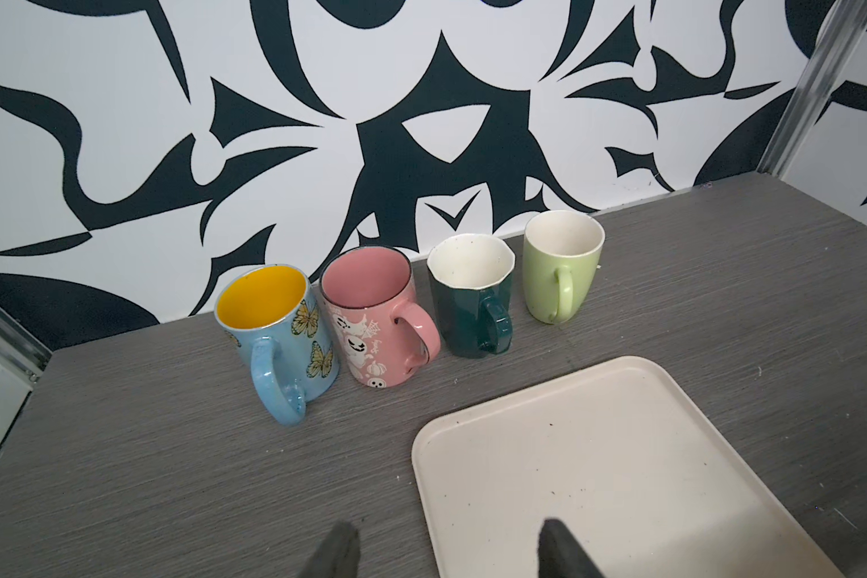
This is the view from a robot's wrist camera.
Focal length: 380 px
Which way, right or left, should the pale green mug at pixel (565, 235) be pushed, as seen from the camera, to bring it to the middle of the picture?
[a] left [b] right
a
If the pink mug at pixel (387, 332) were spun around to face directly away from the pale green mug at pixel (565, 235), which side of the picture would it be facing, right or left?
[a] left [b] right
a
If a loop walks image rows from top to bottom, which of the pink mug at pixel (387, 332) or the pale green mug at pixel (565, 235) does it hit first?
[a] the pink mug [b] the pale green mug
b
